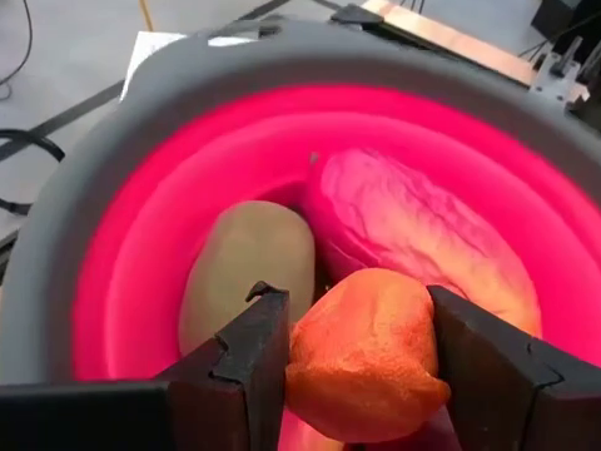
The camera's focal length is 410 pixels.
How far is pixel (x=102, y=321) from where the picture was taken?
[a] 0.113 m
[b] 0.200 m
a
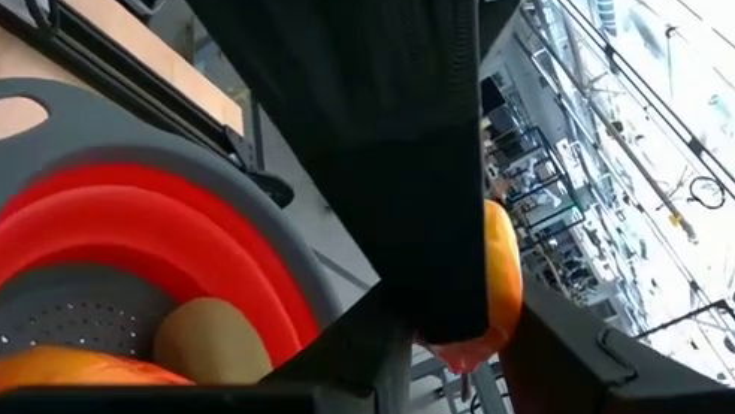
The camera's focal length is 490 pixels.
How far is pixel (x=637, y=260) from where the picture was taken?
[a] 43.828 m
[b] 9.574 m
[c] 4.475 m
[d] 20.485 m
c
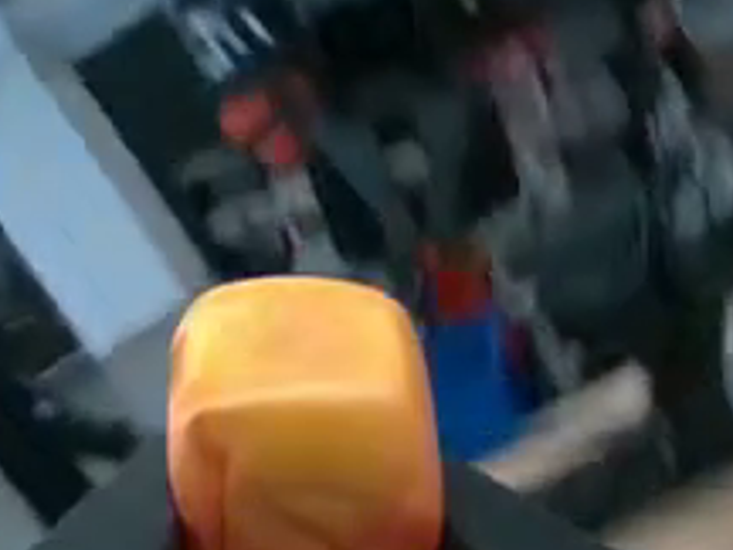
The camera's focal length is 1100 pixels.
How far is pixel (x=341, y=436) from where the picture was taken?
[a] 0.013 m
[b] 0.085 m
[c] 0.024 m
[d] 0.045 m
b
